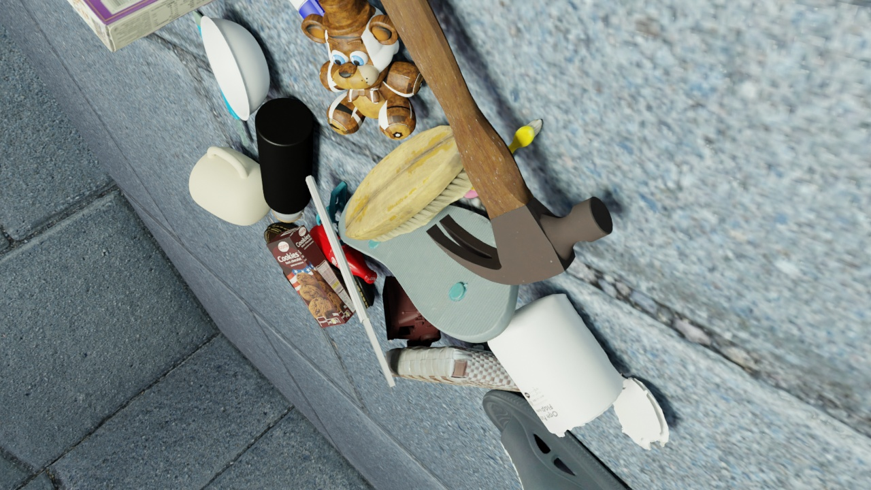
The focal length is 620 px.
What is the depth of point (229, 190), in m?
0.853
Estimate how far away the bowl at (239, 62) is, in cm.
66.4
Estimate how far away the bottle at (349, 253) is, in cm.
83.9
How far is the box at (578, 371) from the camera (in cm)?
52.1
